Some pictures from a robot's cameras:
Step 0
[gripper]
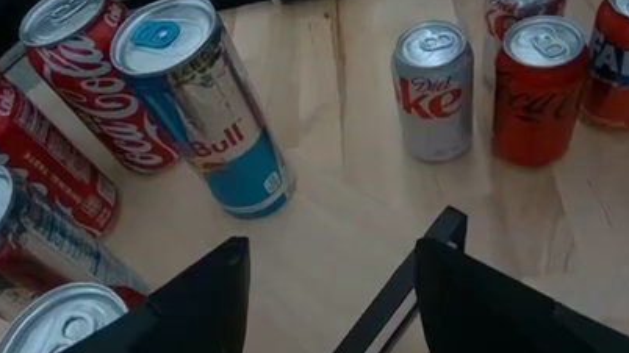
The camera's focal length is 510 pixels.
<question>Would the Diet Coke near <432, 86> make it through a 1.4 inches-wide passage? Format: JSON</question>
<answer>{"result": false}</answer>
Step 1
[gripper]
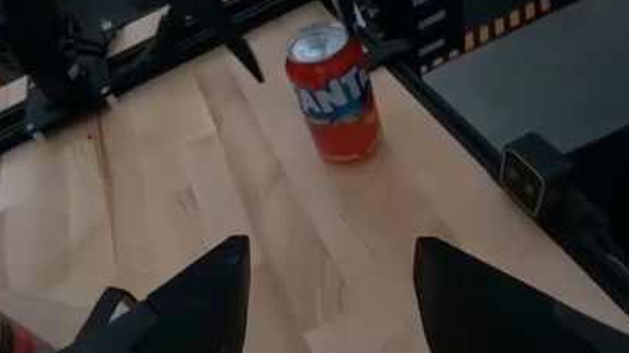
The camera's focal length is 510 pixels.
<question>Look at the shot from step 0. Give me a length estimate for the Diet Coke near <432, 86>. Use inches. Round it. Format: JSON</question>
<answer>{"result_in": 5}</answer>
